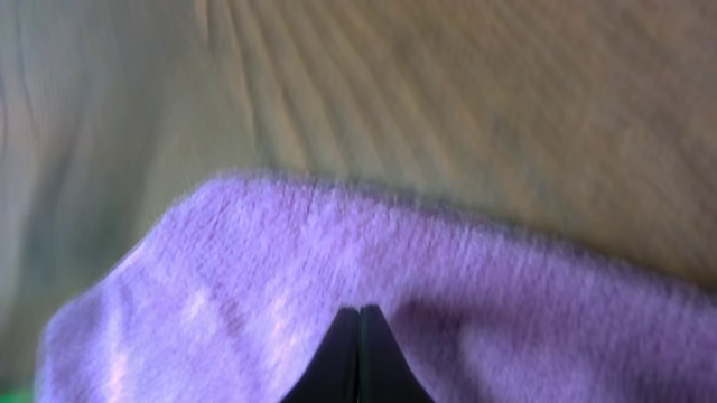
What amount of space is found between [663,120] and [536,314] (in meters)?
0.057

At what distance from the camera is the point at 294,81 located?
15.4 centimetres

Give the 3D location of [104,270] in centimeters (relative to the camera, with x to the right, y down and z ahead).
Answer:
(-14.4, 4.1, 20.7)

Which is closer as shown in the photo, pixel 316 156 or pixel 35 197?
pixel 316 156

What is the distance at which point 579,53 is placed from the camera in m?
0.100

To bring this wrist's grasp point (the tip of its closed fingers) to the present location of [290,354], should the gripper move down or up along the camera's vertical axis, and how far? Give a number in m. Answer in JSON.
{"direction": "down", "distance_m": 0.021}

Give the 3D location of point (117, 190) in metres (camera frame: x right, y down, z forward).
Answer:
(-0.141, -0.005, 0.213)

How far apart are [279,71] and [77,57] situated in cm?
21.8

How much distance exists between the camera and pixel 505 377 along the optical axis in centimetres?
9.6

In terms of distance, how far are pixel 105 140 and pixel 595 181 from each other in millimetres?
263

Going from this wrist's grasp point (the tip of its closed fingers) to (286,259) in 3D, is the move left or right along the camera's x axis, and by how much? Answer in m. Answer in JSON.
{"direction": "left", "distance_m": 0.026}

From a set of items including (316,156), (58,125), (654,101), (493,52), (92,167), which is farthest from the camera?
(58,125)

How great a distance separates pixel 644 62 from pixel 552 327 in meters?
0.072

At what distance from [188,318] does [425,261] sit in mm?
113

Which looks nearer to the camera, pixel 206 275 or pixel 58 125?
pixel 206 275

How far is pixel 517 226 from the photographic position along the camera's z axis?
0.101 m

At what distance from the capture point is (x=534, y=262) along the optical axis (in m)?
0.095

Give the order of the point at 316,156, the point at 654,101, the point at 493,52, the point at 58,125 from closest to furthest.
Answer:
the point at 654,101
the point at 493,52
the point at 316,156
the point at 58,125

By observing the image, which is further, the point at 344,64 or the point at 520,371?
the point at 344,64

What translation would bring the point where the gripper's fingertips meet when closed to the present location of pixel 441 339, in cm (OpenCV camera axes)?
(2.5, 0.6, 1.0)

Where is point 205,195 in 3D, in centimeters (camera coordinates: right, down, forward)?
(-6.9, -0.2, 16.8)

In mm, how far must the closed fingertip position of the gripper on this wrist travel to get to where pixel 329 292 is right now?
31

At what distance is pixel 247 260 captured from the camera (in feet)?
0.486

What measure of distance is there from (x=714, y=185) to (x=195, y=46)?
0.218 m

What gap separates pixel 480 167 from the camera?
4.28 inches

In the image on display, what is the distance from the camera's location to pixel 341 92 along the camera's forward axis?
0.459 feet

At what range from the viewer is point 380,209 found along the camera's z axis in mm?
121
